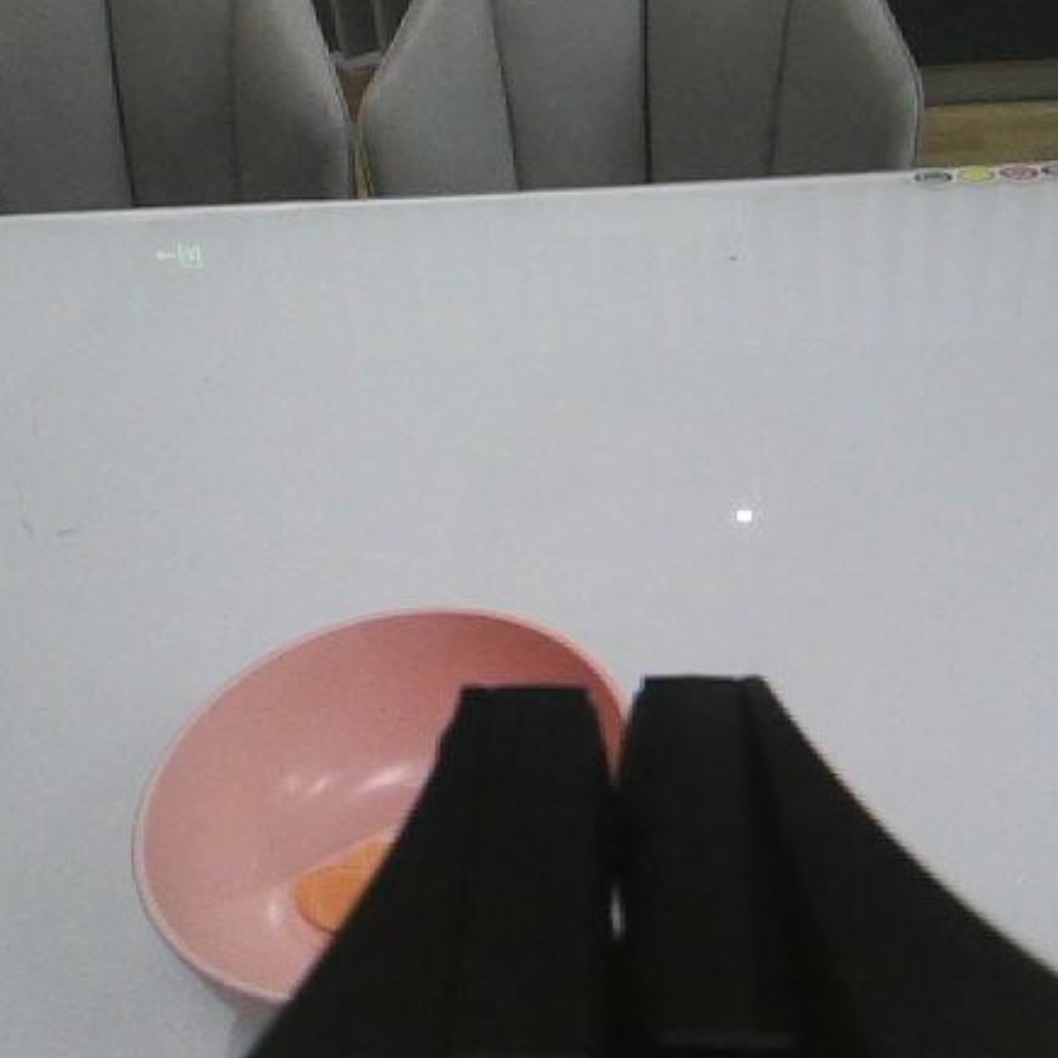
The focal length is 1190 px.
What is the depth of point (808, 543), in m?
0.49
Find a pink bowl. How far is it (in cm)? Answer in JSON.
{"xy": [305, 803], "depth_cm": 36.6}
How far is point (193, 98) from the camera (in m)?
1.12
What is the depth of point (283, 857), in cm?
35.5
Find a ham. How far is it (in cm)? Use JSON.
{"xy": [331, 888], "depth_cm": 34.5}
